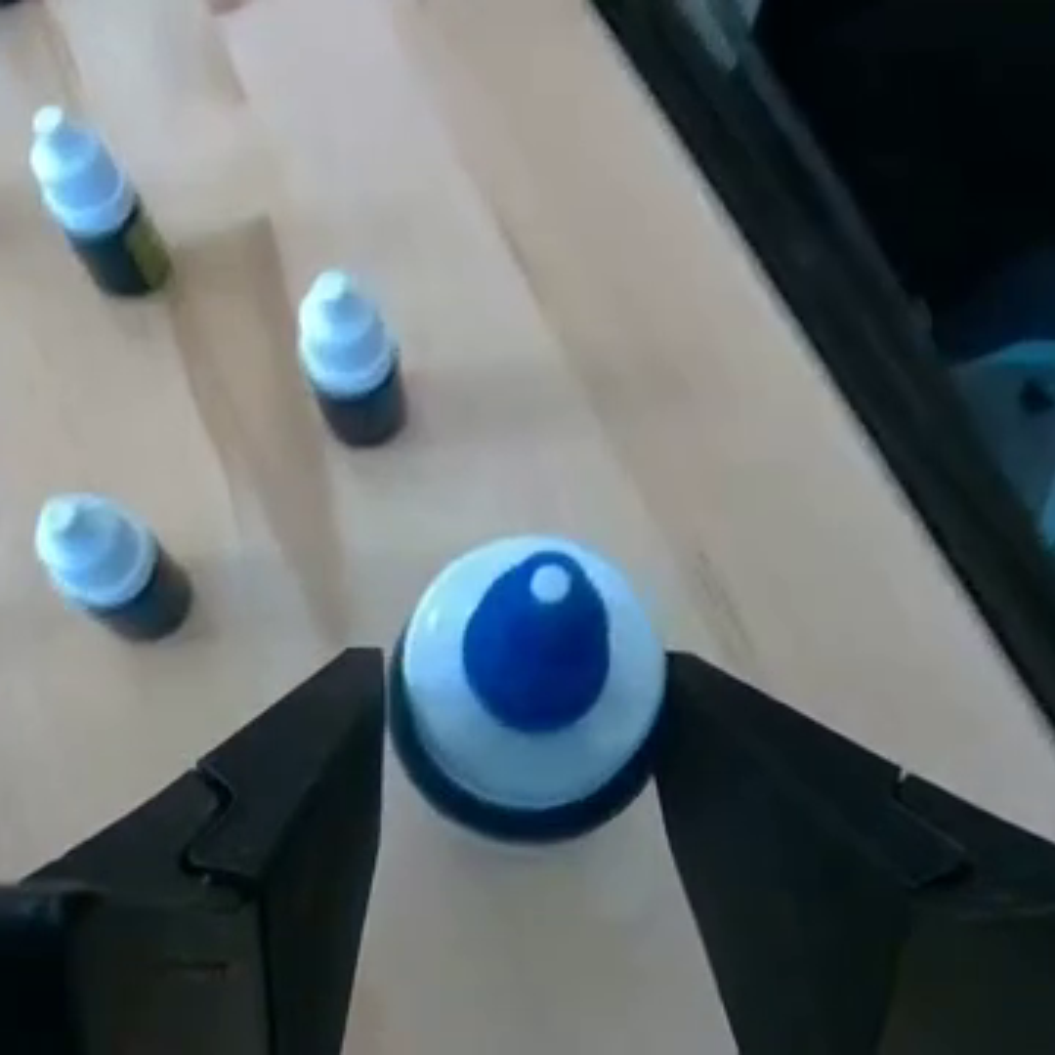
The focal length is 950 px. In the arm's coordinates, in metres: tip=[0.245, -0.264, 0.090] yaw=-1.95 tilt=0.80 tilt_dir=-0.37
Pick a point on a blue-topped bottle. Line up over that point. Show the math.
Blue-topped bottle: at (528, 690)
Spot straight below the gripper: (534, 701)
Offset right in the image: about -0.002 m
Offset up in the image: about -0.004 m
Image right, in the arm's axes = (cos(yaw), sin(yaw)) = (cos(-1.95), sin(-1.95)) = (-0.370, -0.929)
Image up, in the arm's axes = (-sin(yaw), cos(yaw)) = (0.929, -0.370)
Move = offset right * image right + offset up * image up = -0.002 * (-0.370, -0.929) + (-0.004) * (0.929, -0.370) = (-0.003, 0.003) m
New position = tip + move = (0.245, -0.264) + (-0.003, 0.003) = (0.242, -0.261) m
Distance to move = sqrt((-0.003)^2 + 0.003^2) = 0.004 m
Already lined up (within 0.02 m)? 0.004 < 0.02, so yes
